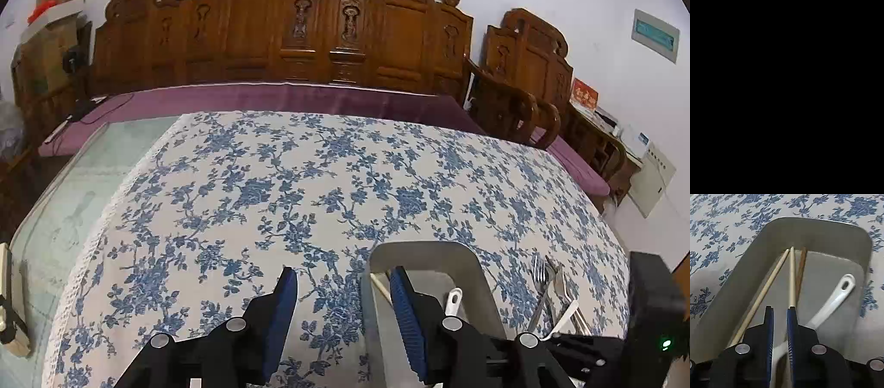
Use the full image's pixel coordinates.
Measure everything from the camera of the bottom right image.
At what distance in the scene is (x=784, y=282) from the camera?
0.22 m

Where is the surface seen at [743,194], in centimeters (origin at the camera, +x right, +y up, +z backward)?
(-10.1, 22.2, -38.5)

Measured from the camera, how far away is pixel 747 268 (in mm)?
196

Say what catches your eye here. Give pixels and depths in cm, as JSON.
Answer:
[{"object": "white ladle spoon", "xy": [831, 300], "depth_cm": 18.8}, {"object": "light chopstick", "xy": [792, 277], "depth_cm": 21.8}, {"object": "grey metal tray", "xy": [829, 227], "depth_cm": 19.3}]

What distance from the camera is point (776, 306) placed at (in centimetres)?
20.7

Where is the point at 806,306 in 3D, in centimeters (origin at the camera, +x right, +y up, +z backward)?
(2.1, -1.7, -20.0)

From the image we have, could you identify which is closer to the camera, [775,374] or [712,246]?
[775,374]

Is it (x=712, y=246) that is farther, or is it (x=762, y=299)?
(x=712, y=246)

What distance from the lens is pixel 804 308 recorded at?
200 millimetres

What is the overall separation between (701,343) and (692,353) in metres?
0.01

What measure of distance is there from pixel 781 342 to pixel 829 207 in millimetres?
230

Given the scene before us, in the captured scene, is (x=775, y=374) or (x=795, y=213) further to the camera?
(x=795, y=213)

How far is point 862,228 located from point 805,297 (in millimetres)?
95

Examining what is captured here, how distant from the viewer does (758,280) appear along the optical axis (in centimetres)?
22.1

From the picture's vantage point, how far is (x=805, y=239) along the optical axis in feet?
0.74

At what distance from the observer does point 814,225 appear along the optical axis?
0.20 meters

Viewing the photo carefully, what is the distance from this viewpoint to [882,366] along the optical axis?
70 millimetres

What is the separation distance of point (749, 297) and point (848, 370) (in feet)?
0.52
